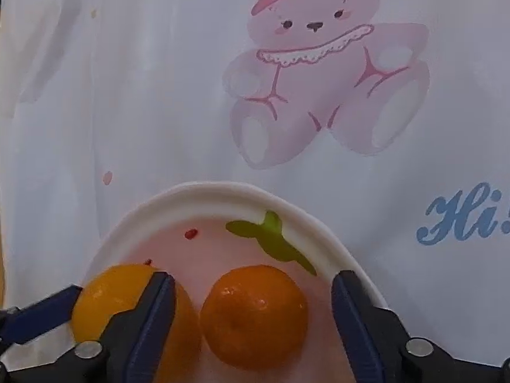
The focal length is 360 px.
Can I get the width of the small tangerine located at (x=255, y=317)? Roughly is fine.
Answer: I'd estimate 4 cm.
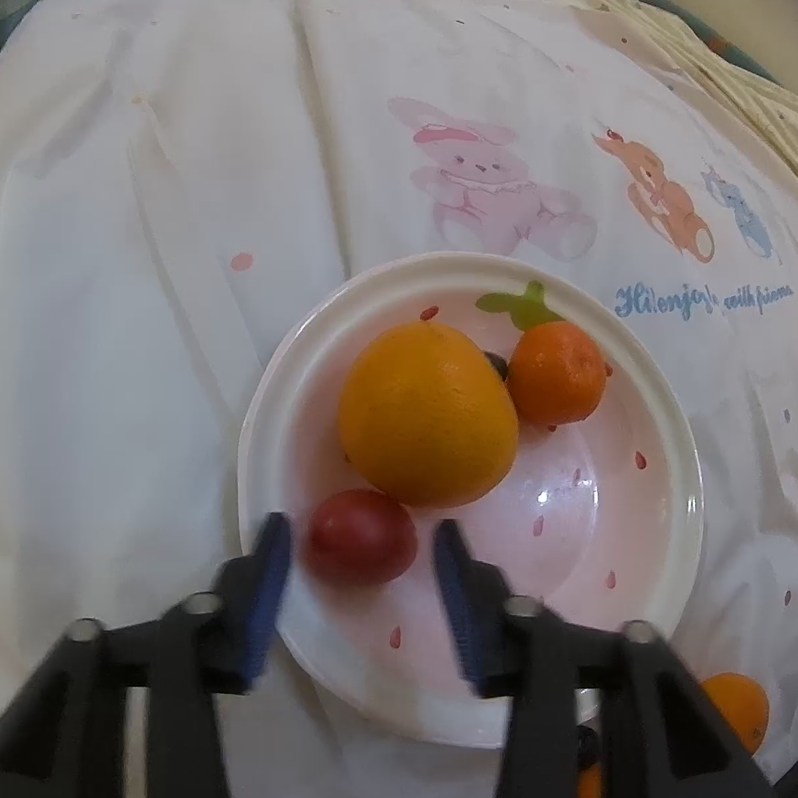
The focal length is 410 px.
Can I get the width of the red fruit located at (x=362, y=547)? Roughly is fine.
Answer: I'd estimate 4 cm.
